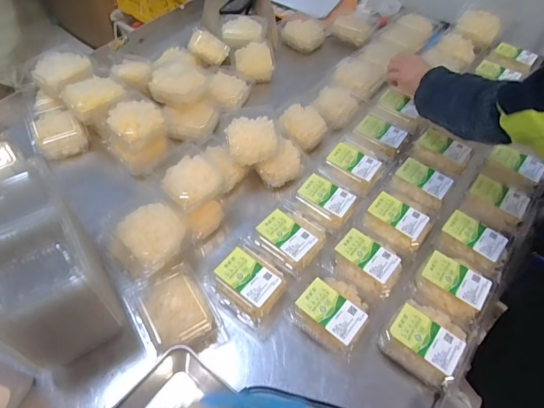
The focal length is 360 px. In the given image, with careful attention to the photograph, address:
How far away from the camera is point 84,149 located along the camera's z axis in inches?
32.59

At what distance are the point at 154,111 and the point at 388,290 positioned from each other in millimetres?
565

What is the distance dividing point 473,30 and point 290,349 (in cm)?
101.0

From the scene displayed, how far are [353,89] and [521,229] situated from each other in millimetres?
480

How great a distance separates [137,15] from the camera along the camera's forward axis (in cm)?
162.0

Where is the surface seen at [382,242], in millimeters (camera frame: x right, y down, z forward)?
(200, 70, 659)

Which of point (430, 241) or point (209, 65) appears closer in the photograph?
point (430, 241)

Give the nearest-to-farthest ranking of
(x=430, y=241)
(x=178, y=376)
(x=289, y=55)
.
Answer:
(x=178, y=376) < (x=430, y=241) < (x=289, y=55)

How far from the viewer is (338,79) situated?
92.3cm

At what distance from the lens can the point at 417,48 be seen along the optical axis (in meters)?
0.990

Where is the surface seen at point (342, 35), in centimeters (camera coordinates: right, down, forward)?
(20.6, -49.1, 106.4)

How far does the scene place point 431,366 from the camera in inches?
20.81

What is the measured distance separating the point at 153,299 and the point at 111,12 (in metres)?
1.535

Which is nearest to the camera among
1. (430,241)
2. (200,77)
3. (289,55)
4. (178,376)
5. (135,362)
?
(178,376)

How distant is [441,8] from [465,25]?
174 millimetres

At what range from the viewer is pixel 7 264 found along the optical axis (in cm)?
49.9

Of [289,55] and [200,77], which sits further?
[289,55]

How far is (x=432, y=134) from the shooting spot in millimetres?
786

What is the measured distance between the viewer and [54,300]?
451 millimetres

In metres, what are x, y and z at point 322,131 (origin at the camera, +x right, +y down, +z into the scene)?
(0.115, -0.166, 0.835)

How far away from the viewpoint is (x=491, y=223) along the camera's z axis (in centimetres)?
69.8

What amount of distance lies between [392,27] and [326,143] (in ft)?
1.532

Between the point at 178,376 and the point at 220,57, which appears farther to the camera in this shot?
the point at 220,57
